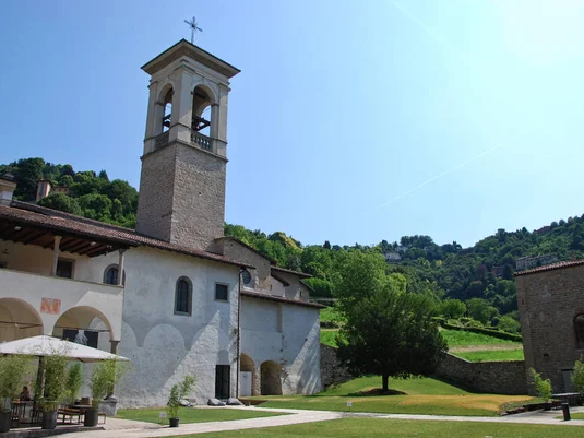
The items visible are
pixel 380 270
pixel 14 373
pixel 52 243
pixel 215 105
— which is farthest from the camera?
pixel 380 270

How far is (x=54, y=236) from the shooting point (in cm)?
1910

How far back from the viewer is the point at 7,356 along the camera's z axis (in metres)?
14.9

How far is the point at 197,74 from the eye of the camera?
116ft

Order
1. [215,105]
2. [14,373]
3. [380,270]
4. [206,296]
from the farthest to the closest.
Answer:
[380,270], [215,105], [206,296], [14,373]

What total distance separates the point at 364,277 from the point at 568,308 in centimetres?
2599

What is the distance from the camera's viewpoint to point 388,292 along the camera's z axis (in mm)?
35008

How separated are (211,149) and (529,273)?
22.8 metres

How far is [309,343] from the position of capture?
115ft

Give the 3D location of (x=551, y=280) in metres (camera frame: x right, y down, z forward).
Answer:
(16.18, 3.81, 31.21)

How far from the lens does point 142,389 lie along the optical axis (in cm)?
2356

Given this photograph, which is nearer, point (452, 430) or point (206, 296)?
point (452, 430)

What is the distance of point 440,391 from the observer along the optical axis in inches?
1325

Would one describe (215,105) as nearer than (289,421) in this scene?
No

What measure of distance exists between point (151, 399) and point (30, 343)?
10225 mm

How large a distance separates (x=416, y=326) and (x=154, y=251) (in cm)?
1749

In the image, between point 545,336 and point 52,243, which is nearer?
point 52,243

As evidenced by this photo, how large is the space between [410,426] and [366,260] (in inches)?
1630

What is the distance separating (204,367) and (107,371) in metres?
12.1

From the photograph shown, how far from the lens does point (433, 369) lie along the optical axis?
31.8m

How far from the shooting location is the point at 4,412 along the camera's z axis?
12.8 meters

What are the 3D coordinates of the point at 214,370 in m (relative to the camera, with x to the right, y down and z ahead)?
(-4.27, 8.34, 27.27)

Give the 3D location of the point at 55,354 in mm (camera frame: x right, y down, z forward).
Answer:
(-6812, 3891, 14192)
